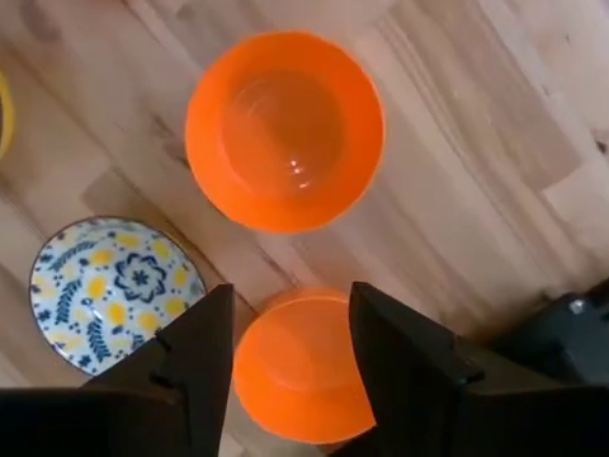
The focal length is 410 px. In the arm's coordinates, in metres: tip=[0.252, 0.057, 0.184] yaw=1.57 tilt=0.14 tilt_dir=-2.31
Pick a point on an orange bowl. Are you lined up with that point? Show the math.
Orange bowl: pixel (307, 362)
Going straight down, the gripper lands at: (303, 186)
Offset right in the picture ≈ 0.008 m
Offset up in the picture ≈ -0.145 m
Picture right, in the arm's axes = (cos(yaw), sin(yaw)) = (cos(1.57), sin(1.57)) = (0.001, 1.000)
Picture up, in the arm's axes = (-sin(yaw), cos(yaw)) = (-1.000, 0.001)
Move = offset right * picture right + offset up * picture up = 0.008 * (0.001, 1.000) + (-0.145) * (-1.000, 0.001) = (0.145, 0.008) m
Goal = tip + move = (0.252, 0.057) + (0.145, 0.008) = (0.397, 0.065) m
Length of the move = sqrt(0.145^2 + 0.008^2) = 0.145 m
Lined up (within 0.02 m)? 0.145 >= 0.02, so no
